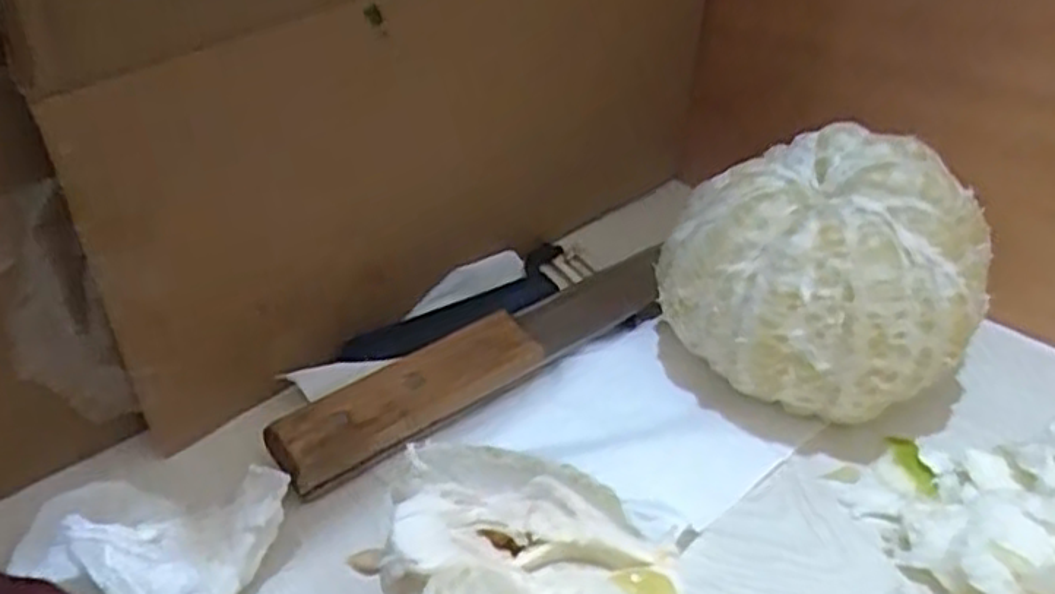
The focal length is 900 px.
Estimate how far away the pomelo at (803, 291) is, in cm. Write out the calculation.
Edge pixels: (656, 265), (990, 265)
True size ≈ 12.8 cm
Size in the image = 990 - 656 = 334 px
Depth = focal length · true size / size in the image = 900 · 12.8 / 334 = 34.5 cm
